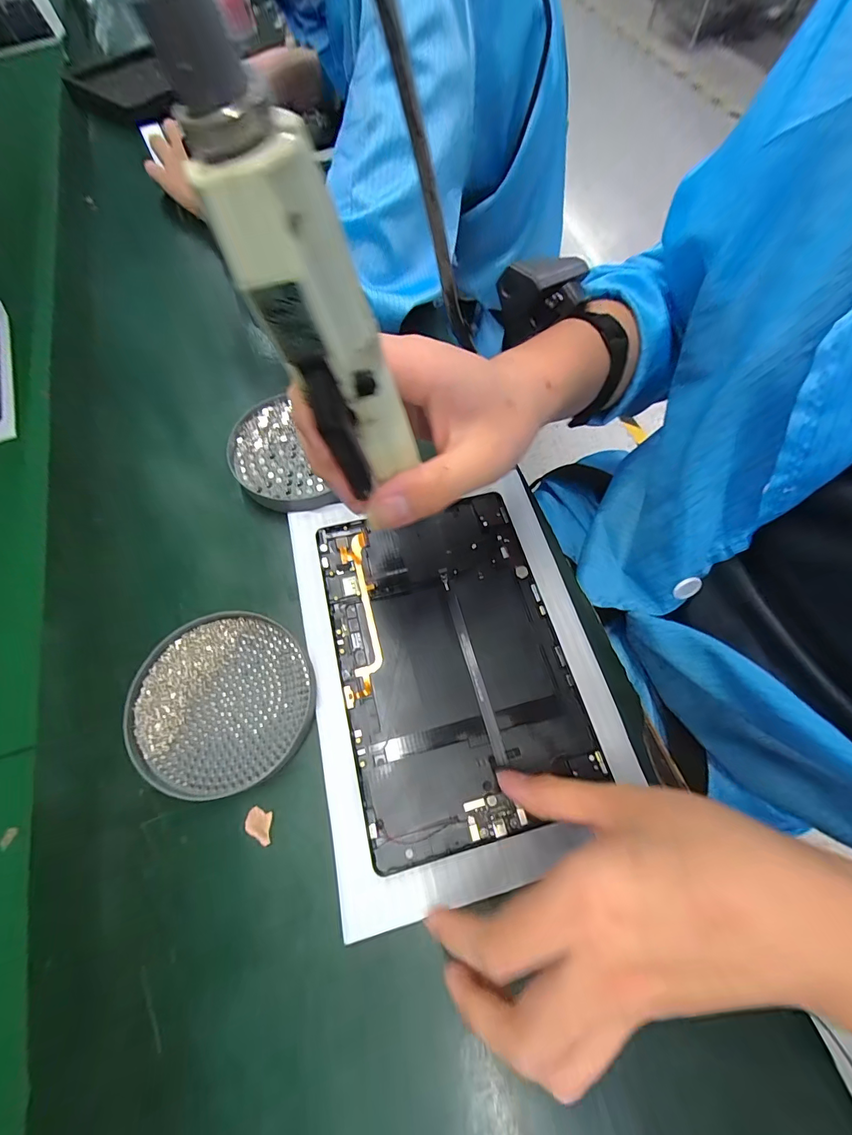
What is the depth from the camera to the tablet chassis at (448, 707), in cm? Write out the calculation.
Edge pixels: (478, 495), (551, 842)
True span across the view ≈ 25.3 cm
Span in pixels = √((551 − 478)² + (842 − 495)²) = 355 px
Focal length ≈ 420 px
Distance from the camera = focal length × true span / span in pixels = 420 × 25.3 / 355 = 29.9 cm
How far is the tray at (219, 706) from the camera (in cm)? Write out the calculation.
Edge pixels: (124, 706), (315, 706)
True span across the view ≈ 12.7 cm
Span in pixels = 315 − 124 = 191 px
Distance from the camera = focal length × true span / span in pixels = 420 × 12.7 / 191 = 27.9 cm
